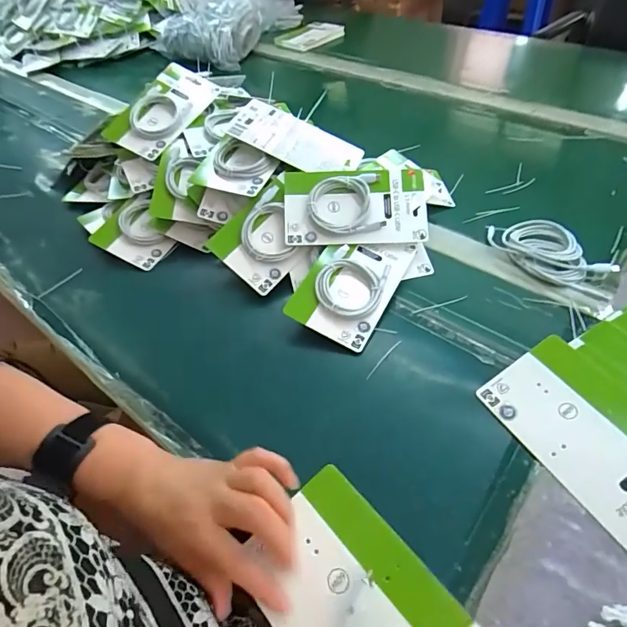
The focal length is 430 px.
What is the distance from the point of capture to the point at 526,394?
0.420 meters

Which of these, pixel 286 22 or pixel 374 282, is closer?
pixel 374 282

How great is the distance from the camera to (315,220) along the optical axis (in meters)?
0.555

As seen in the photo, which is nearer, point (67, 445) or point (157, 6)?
point (67, 445)

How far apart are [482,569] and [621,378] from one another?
217mm

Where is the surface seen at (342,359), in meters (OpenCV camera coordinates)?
(0.032, 0.051, 0.482)

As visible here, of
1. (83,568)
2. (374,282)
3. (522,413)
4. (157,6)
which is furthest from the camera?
(157,6)

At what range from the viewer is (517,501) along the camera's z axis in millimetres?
369

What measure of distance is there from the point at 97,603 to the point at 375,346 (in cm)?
35.6

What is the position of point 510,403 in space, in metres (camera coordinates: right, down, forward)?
(0.191, 0.087, 0.422)

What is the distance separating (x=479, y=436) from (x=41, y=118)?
1.112 metres

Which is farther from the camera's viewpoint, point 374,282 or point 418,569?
point 374,282

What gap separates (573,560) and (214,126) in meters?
0.696

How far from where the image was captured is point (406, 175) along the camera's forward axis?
57.7cm

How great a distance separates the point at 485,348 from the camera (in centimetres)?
47.4

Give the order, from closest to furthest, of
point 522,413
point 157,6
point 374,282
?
point 522,413, point 374,282, point 157,6

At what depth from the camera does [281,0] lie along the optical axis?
54.40 inches

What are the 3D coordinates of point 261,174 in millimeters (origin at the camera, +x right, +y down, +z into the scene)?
(-70, -186, 584)

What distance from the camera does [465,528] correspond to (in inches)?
14.07

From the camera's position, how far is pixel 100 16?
120.8cm

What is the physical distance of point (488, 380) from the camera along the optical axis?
0.446 m

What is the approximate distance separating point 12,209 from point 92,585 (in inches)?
31.70

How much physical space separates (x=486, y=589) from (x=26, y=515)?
31.3 centimetres
